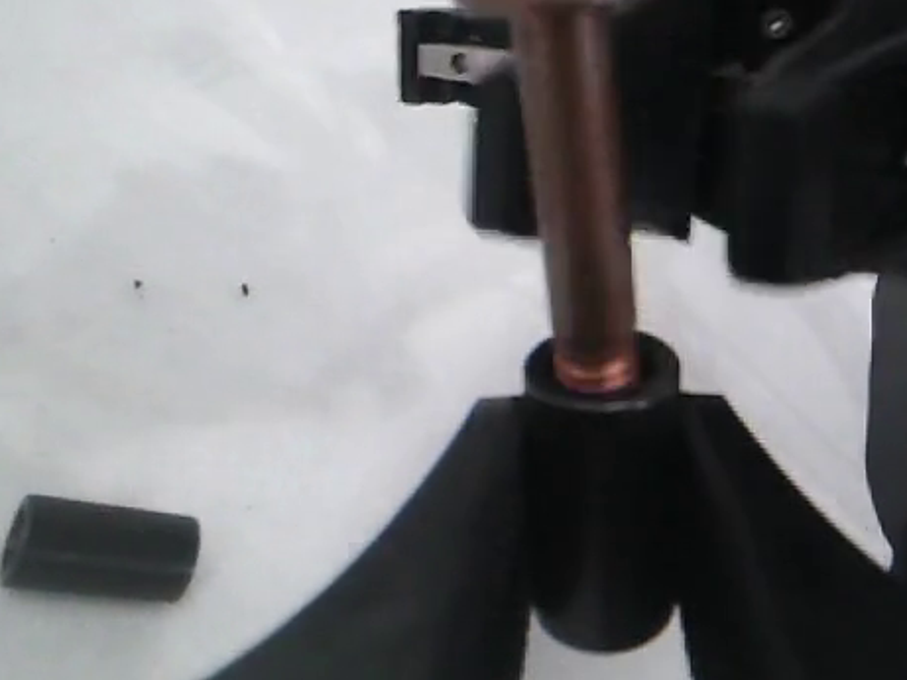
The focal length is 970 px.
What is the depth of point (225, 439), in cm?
24.2
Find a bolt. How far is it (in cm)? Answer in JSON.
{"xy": [575, 148], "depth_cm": 9.1}
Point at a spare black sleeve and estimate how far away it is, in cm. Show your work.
Position in the image: (99, 547)
Opposite edges: (94, 596), (105, 505)
Size in pixels = √((105 - 94)² + (596 - 505)²) = 92 px
Actual size ≈ 1.8 cm
Depth = focal length · actual size / size in pixels = 970 · 1.8 / 92 = 19.0 cm
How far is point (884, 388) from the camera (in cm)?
48.2
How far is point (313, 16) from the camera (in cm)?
41.2
